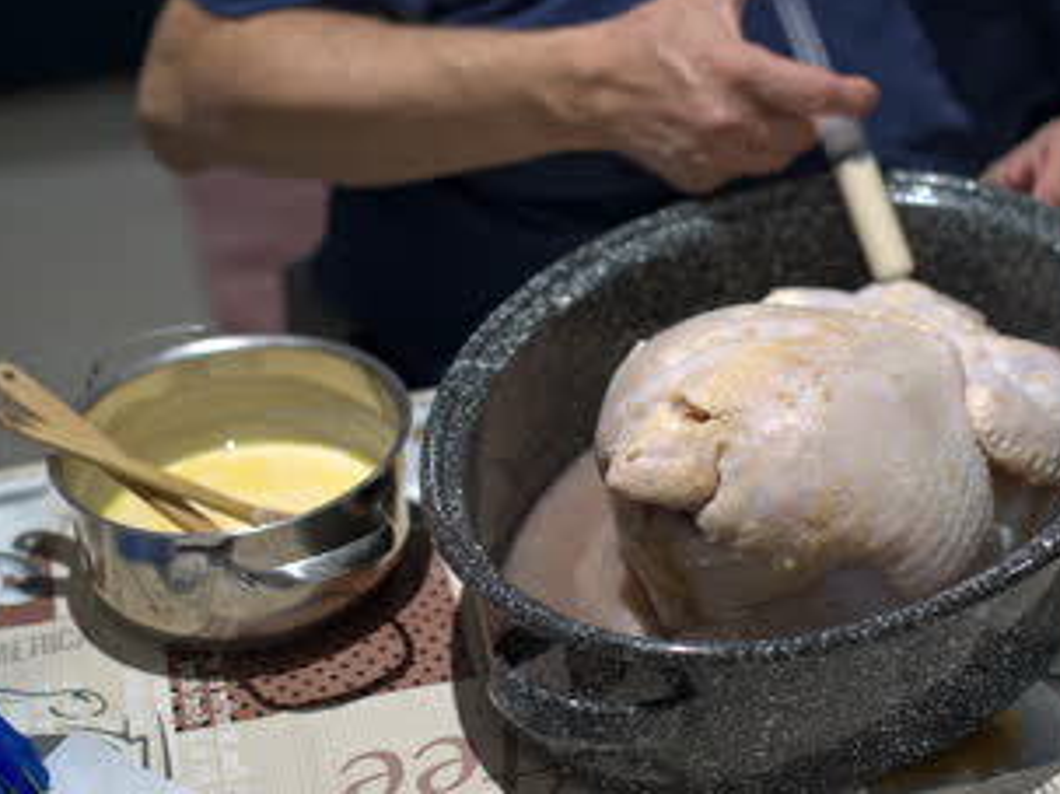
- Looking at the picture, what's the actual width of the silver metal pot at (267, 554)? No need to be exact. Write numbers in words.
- Eighteen centimetres.
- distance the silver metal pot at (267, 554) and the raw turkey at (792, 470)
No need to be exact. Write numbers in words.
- Twenty-nine centimetres.
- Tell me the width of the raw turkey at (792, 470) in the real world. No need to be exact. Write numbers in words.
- Nineteen centimetres.
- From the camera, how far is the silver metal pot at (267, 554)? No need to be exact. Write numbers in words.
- One hundred thirty-eight centimetres.
